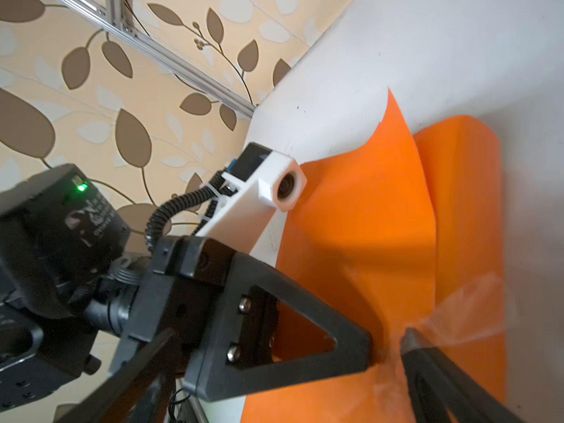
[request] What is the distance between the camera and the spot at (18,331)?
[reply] About 14.8cm
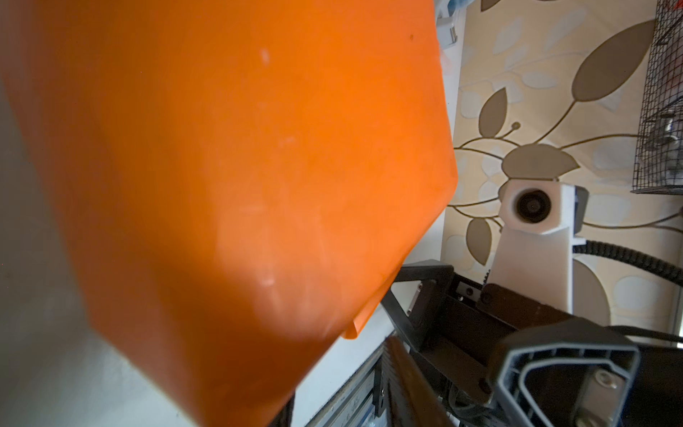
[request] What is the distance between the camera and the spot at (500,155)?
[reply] About 57.5cm
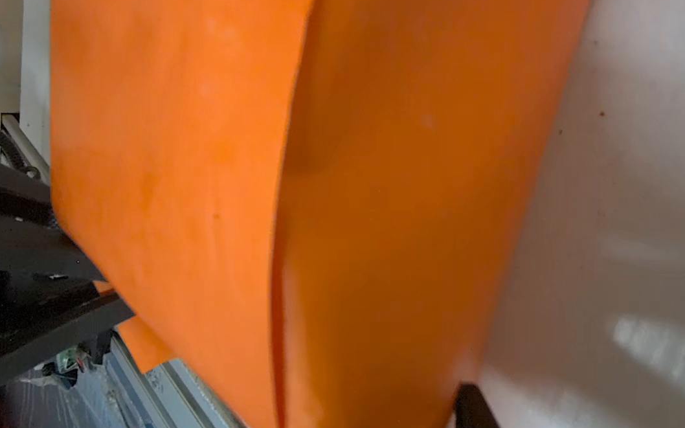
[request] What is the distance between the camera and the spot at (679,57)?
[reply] About 8.2cm
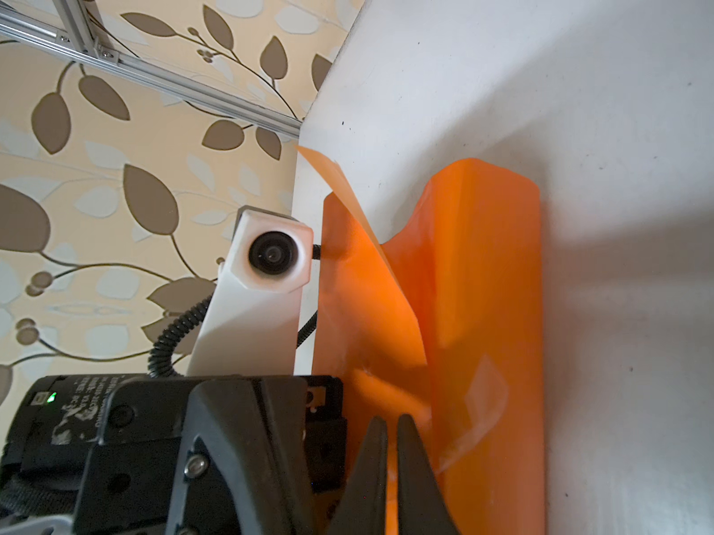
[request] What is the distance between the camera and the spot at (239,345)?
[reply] About 15.7cm
